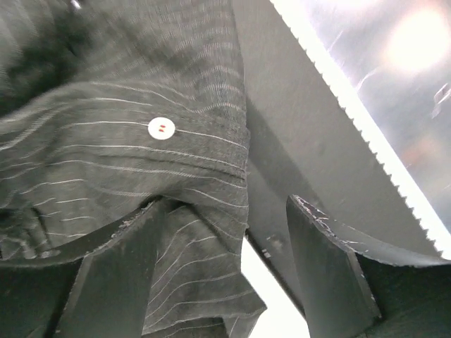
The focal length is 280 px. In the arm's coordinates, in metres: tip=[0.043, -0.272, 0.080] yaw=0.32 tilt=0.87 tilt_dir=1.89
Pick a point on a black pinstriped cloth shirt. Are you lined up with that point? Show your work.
Black pinstriped cloth shirt: pixel (91, 70)
Going straight down, the gripper lands at: (224, 196)
Error right in the image: about -0.093 m
Error up in the image: about 0.090 m
Image right, in the arm's axes = (cos(yaw), sin(yaw)) = (cos(0.32), sin(0.32)) = (0.949, 0.315)
Image up, in the arm's axes = (-sin(yaw), cos(yaw)) = (-0.315, 0.949)
Move = error right * image right + error up * image up = -0.093 * (0.949, 0.315) + 0.090 * (-0.315, 0.949) = (-0.117, 0.056) m
Target = tip + move = (0.043, -0.272) + (-0.117, 0.056) = (-0.074, -0.216) m
Distance to move = sqrt((-0.117)^2 + 0.056^2) = 0.130 m
Lined up (within 0.02 m)? 0.130 >= 0.02, so no
